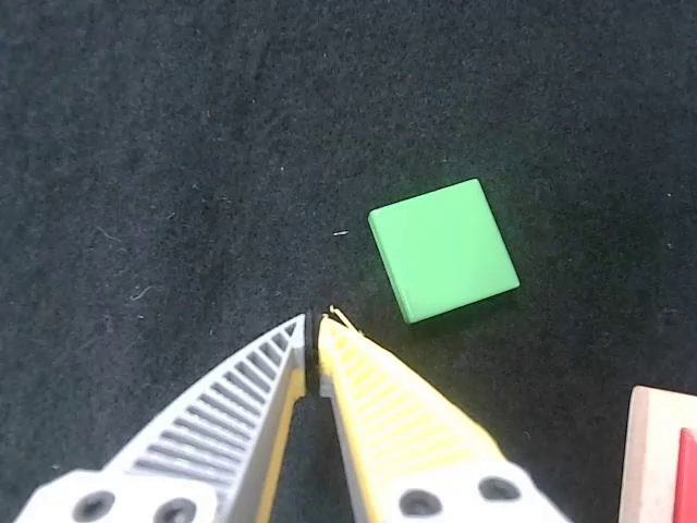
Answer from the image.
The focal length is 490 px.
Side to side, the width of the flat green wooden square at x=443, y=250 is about 0.035 m.
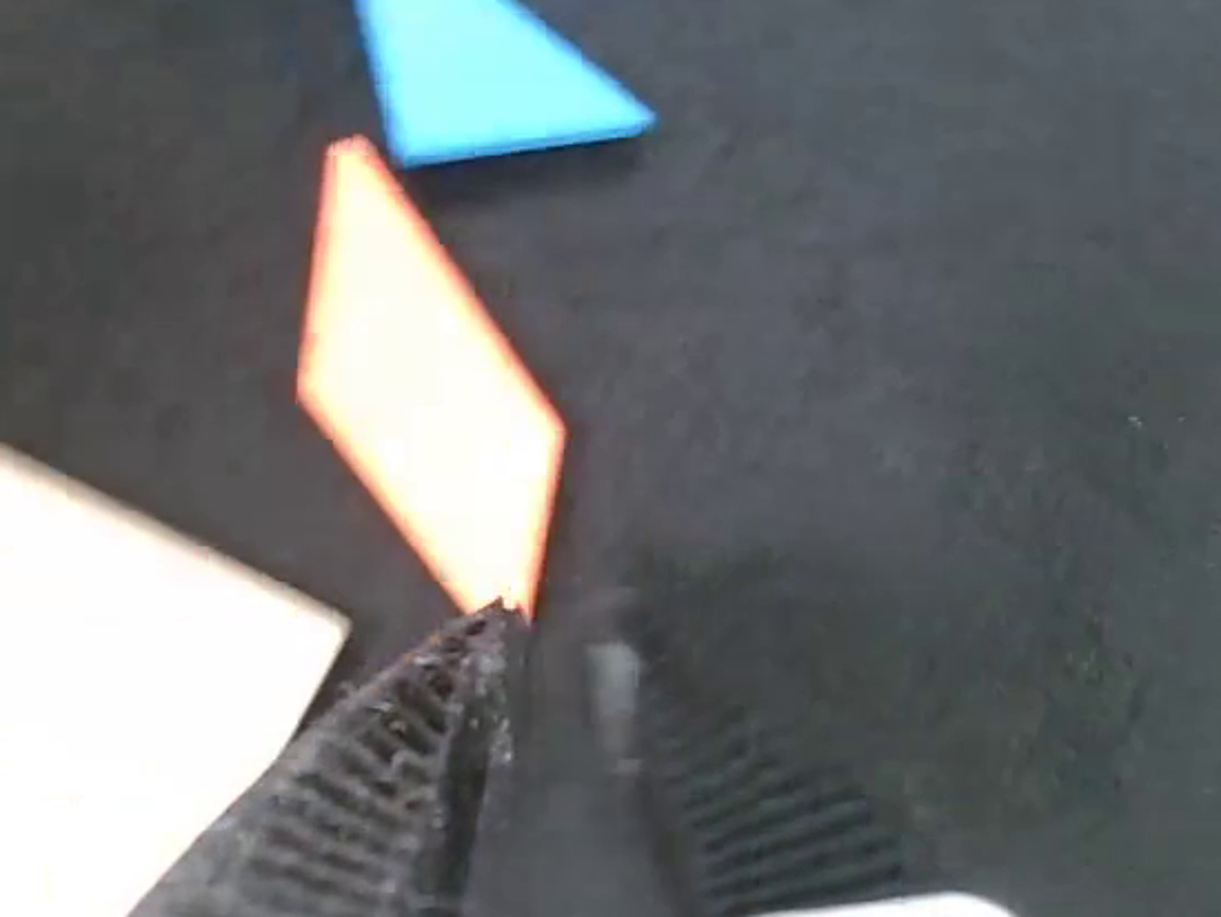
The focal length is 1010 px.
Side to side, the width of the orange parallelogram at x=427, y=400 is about 0.030 m.
